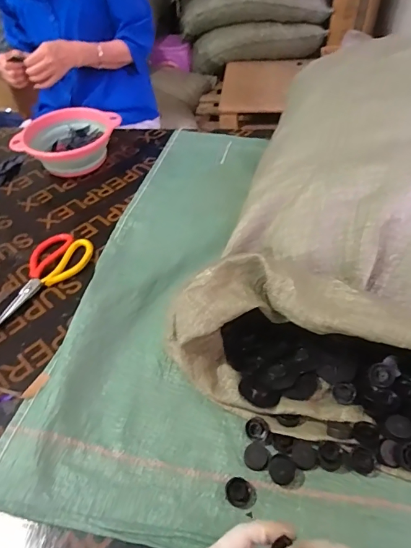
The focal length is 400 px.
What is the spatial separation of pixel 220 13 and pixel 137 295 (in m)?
2.141

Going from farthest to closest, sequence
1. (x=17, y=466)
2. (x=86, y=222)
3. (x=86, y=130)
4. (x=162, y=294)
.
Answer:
(x=86, y=130), (x=86, y=222), (x=162, y=294), (x=17, y=466)

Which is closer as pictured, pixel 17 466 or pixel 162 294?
pixel 17 466

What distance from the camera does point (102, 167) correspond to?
89.2cm

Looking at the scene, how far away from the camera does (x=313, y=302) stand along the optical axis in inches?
18.34

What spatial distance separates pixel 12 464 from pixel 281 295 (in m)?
0.372

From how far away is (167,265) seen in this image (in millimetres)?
674

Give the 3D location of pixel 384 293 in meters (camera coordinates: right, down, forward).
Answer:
(0.226, 0.025, 0.508)

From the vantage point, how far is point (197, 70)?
7.824 ft

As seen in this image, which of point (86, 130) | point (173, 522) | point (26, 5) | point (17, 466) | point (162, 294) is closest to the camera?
point (173, 522)

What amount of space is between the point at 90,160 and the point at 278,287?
0.569 metres

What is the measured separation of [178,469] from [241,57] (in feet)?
7.869

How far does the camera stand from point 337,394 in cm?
48.8

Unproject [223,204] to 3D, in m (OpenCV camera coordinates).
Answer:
(0.035, -0.135, 0.781)

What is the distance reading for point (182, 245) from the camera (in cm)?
71.0

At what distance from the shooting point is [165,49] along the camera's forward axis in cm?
241.3

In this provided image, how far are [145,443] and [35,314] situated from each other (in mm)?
276

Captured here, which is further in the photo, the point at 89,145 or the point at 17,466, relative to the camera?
the point at 89,145

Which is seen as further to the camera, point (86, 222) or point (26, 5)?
point (26, 5)

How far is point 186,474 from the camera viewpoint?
1.502 feet

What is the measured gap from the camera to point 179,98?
2168 mm

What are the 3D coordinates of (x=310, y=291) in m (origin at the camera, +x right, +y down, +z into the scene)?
(0.123, 0.021, 0.472)

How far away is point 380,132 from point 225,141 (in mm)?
463
